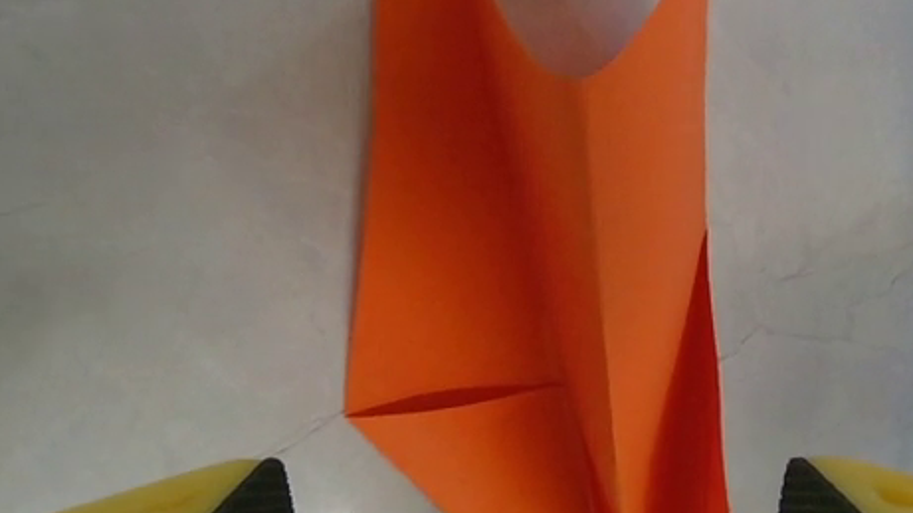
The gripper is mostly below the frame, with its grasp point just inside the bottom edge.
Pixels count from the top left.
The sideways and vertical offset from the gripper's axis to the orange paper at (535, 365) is 0.1 inches right and 1.5 inches down.
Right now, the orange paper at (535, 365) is 3.4 inches from the gripper tips.
